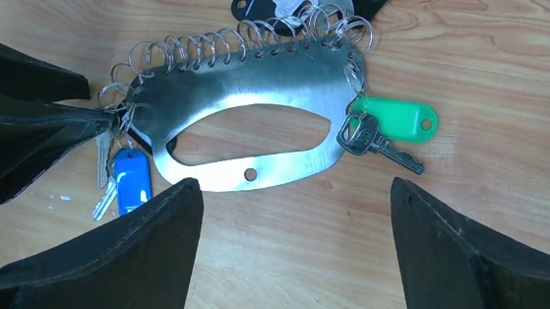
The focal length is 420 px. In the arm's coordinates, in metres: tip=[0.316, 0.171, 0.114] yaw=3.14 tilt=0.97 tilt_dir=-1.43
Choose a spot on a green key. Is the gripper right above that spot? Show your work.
Green key: at (409, 122)
Spot straight below the gripper: (323, 181)
Offset right in the image ≈ 0.050 m
Offset up in the image ≈ 0.032 m
Image right, in the arm's axes = (cos(yaw), sin(yaw)) = (cos(3.14), sin(3.14)) = (-1.000, 0.002)
Image up, in the arm's axes = (-sin(yaw), cos(yaw)) = (-0.002, -1.000)
Move = offset right × image right + offset up × image up = 0.050 × (-1.000, 0.002) + 0.032 × (-0.002, -1.000) = (-0.050, -0.032) m
New position = tip + move = (0.316, 0.171) + (-0.050, -0.032) = (0.266, 0.139) m
Length of the move = √((-0.050)² + (-0.032)²) = 0.059 m
Lined up (within 0.02 m)? 0.059 ≥ 0.02, so no
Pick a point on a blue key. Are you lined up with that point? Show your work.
Blue key: at (131, 166)
Spot straight below the gripper: (323, 181)
Offset right in the image ≈ -0.122 m
Offset up in the image ≈ 0.009 m
Image right, in the arm's axes = (cos(yaw), sin(yaw)) = (cos(3.14), sin(3.14)) = (-1.000, 0.002)
Image up, in the arm's axes = (-sin(yaw), cos(yaw)) = (-0.002, -1.000)
Move = offset right × image right + offset up × image up = -0.122 × (-1.000, 0.002) + 0.009 × (-0.002, -1.000) = (0.122, -0.009) m
New position = tip + move = (0.316, 0.171) + (0.122, -0.009) = (0.438, 0.162) m
Length of the move = √(0.122² + (-0.009)²) = 0.122 m
Lined up (within 0.02 m)? 0.122 ≥ 0.02, so no
